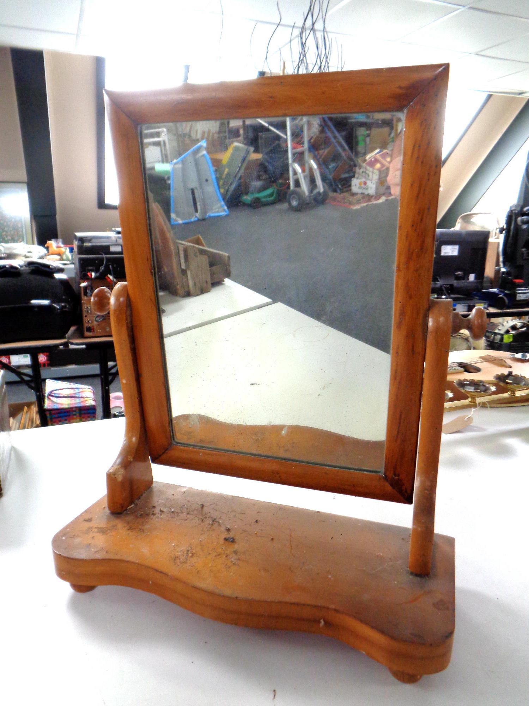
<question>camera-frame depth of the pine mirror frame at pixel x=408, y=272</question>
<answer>The depth is 75.1 centimeters.</answer>
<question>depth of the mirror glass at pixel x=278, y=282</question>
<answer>The depth is 83.8 centimeters.</answer>
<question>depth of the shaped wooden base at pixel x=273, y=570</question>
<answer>The depth is 79.1 centimeters.</answer>
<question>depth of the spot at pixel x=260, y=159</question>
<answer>The depth is 79.9 centimeters.</answer>
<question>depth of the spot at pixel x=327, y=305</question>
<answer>The depth is 82.9 centimeters.</answer>
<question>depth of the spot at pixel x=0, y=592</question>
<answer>The depth is 83.9 centimeters.</answer>
